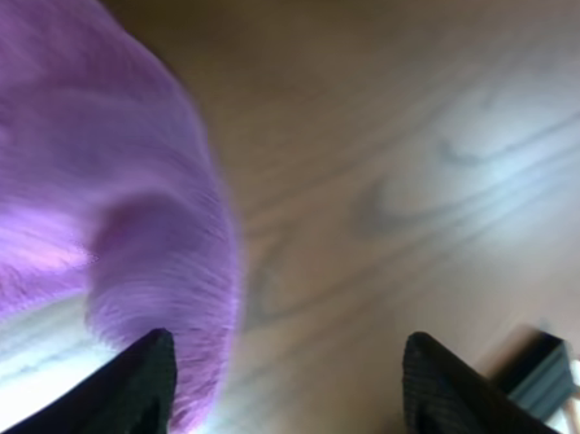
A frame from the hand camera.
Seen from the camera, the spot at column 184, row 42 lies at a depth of 20.6 cm.
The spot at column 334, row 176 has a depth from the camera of 25.3 cm.
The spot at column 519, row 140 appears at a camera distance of 32.1 cm.
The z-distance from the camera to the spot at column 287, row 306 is 25.1 cm.
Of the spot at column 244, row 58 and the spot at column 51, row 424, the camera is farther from the spot at column 244, row 58.
